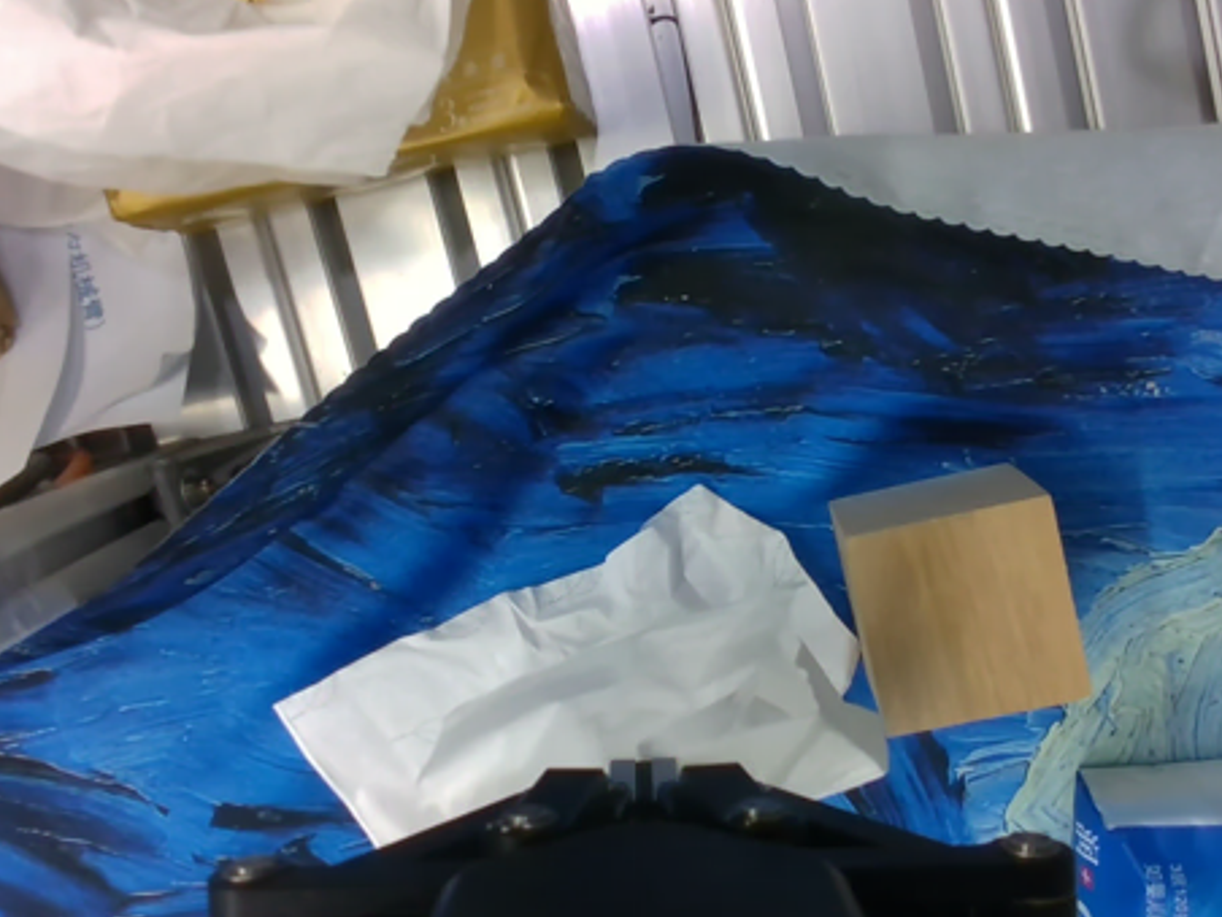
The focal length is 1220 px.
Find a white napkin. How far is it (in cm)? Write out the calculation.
Position in the image: (671, 655)
Edge pixels: (376, 843), (828, 611)
Size in the image = sqrt((828 - 376)^2 + (843 - 611)^2) = 508 px
True size: about 17.3 cm
Distance from the camera = focal length * true size / size in the image = 1220 * 17.3 / 508 = 41.5 cm
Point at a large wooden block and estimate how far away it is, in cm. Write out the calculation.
Position in the image: (947, 539)
Edge pixels: (857, 621), (1066, 576)
Size in the image = sqrt((1066 - 857)^2 + (621 - 576)^2) = 214 px
True size: about 5.9 cm
Distance from the camera = focal length * true size / size in the image = 1220 * 5.9 / 214 = 33.6 cm
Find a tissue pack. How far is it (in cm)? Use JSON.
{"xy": [1188, 826], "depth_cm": 36.9}
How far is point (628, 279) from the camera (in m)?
0.387
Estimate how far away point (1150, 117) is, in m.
0.381
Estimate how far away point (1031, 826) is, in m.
0.411
